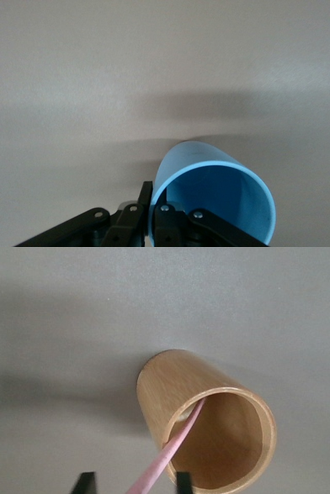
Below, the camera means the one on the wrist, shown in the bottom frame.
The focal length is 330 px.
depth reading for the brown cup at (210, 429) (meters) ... 0.282
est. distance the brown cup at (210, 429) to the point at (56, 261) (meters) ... 0.196
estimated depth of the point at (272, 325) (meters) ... 0.329
